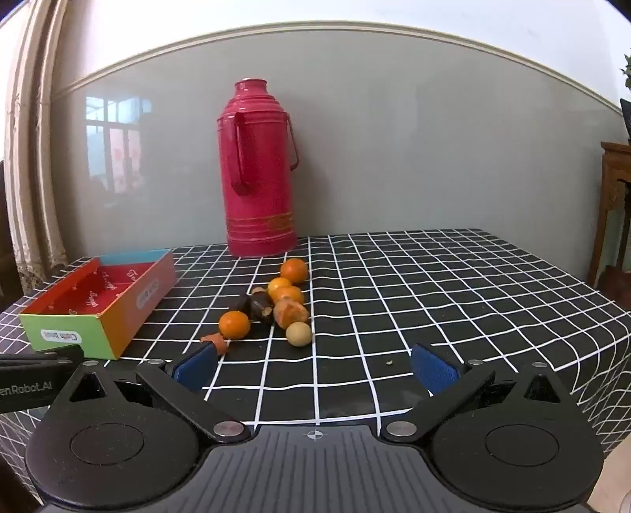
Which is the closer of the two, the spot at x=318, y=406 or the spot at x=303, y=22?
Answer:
The spot at x=318, y=406.
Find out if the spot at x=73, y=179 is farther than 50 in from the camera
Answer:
No.
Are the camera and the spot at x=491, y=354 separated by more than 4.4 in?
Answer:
Yes.
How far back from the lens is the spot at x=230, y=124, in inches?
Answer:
18.0 in.
